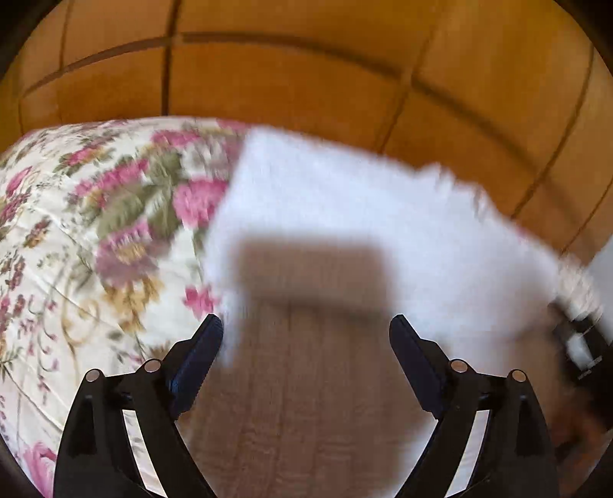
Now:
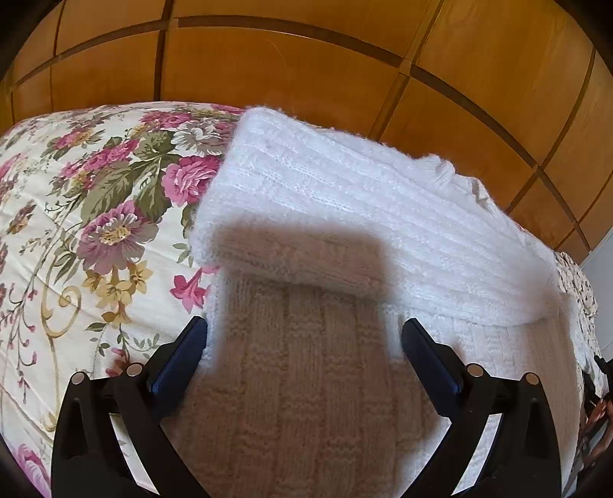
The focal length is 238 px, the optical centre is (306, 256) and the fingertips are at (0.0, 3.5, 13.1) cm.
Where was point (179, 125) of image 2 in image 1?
[188, 146]
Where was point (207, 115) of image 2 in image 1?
[214, 134]
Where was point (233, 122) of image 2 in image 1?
[239, 140]
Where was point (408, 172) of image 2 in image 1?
[406, 188]
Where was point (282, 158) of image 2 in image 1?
[284, 181]
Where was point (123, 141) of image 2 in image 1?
[134, 161]
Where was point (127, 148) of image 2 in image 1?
[138, 168]
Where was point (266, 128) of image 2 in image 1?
[269, 152]
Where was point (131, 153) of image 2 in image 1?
[143, 173]
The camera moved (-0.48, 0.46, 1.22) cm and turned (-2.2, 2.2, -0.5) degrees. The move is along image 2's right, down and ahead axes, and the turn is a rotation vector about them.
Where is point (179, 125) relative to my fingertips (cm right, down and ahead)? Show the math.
Match in image 1: (188, 146)
Lens distortion: too large to triangulate
Depth by eye ~ 18.5 cm
Right of the camera ~ -12.6 cm
Down from the camera ~ -13.0 cm
From the fingertips = (right, down, depth) - fingertips = (-12.6, -13.0, 18.5) - (0.0, 3.5, 13.1) = (-12.6, -16.5, 5.4) cm
Would closing now pinch that exact spot? no
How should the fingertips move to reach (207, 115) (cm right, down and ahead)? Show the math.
Match in image 1: (214, 134)
Lens distortion: too large to triangulate
Depth by eye ~ 21.3 cm
Right of the camera ~ -11.0 cm
Down from the camera ~ -15.6 cm
From the fingertips = (right, down, depth) - fingertips = (-11.0, -15.6, 21.3) - (0.0, 3.5, 13.1) = (-11.0, -19.1, 8.2) cm
Would closing now pinch that exact spot? no
